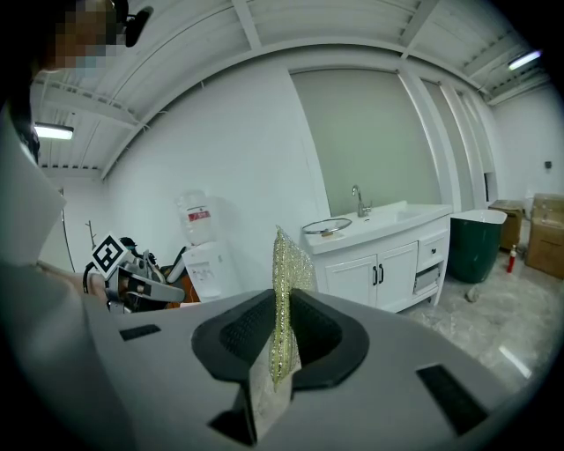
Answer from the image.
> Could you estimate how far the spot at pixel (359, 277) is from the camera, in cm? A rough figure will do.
It's roughly 65 cm from the lens.
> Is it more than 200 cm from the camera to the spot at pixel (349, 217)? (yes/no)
No
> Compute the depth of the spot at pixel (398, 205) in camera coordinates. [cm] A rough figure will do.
Somewhere near 101 cm.
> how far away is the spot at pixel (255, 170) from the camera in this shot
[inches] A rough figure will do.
Looks like 43 in.
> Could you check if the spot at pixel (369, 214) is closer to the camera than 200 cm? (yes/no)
Yes
